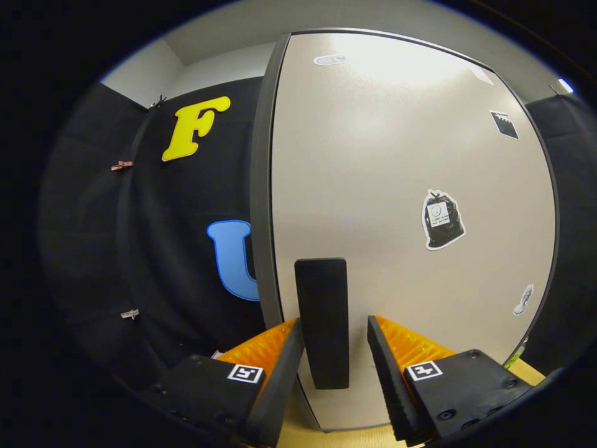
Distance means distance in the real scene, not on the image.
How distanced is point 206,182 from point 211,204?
0.089 m

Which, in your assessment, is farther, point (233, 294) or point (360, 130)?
point (233, 294)

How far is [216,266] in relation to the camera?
0.608 meters

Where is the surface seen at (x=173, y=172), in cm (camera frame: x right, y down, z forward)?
(-46.2, -21.4, 61.4)

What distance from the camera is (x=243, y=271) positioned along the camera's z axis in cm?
59.7

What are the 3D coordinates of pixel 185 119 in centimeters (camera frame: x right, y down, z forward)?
(-47.4, -47.1, 61.1)

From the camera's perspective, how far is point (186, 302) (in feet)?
1.960

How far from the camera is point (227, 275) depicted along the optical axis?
0.601 meters

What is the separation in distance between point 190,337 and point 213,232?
493 mm

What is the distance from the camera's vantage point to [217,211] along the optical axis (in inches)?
24.13

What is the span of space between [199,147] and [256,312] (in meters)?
0.663

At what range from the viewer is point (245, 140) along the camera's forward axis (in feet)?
2.012

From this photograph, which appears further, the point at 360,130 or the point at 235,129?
the point at 235,129

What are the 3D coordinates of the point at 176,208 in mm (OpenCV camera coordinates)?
(-427, -66, 614)

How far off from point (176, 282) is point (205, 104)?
2.502ft

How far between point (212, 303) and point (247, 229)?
0.318 metres

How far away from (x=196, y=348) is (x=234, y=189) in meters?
0.716

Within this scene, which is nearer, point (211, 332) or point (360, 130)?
point (360, 130)

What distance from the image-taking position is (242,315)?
1.969 ft

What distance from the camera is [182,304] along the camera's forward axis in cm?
59.7

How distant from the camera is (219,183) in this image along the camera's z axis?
2.012 ft
